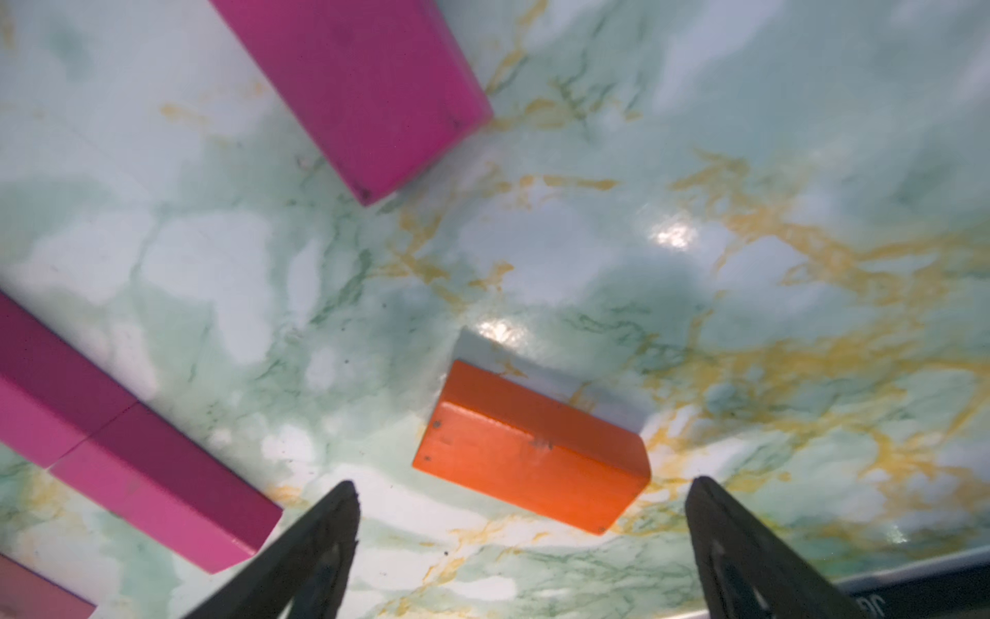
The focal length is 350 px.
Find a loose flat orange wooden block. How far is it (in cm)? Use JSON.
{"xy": [535, 445], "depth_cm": 9.0}
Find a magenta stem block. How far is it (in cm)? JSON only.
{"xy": [364, 85], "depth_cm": 5.7}
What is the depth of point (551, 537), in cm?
13.1
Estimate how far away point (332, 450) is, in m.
0.117
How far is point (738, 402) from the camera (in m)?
0.098
